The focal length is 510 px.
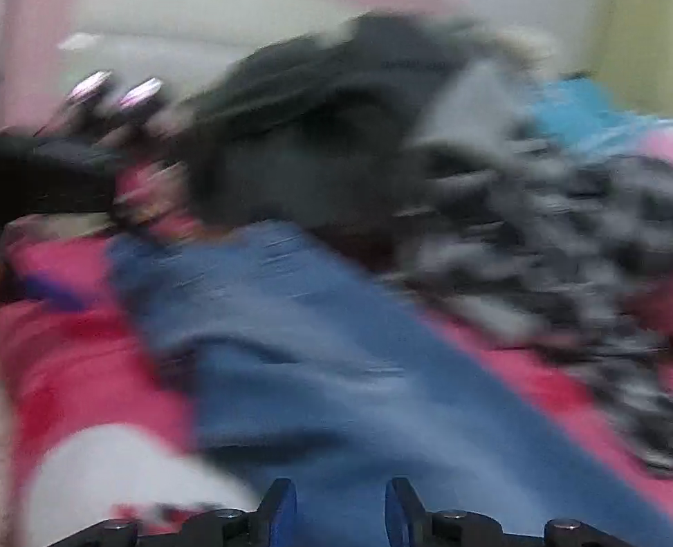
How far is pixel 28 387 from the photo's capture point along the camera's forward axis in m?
0.251

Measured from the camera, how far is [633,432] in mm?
326

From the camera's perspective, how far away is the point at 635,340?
437mm

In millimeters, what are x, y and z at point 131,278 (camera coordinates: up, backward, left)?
(0, -325, 135)

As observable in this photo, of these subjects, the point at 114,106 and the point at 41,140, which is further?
the point at 114,106

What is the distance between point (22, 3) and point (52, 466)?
1.005 m

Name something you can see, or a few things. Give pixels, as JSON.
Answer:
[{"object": "jeans", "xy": [320, 378]}]

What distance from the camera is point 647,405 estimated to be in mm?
354

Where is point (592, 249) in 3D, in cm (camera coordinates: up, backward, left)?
(3.1, -46.1, -24.6)

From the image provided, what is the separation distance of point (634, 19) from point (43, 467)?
2490mm

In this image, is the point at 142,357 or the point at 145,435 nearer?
the point at 145,435

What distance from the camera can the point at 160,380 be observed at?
274 mm

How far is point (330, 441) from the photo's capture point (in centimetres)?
21.3

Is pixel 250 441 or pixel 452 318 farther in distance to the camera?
pixel 452 318

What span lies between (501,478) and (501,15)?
1.934 meters

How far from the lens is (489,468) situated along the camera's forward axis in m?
0.218

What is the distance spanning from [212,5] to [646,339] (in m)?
1.072

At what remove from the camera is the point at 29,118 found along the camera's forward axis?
0.873m
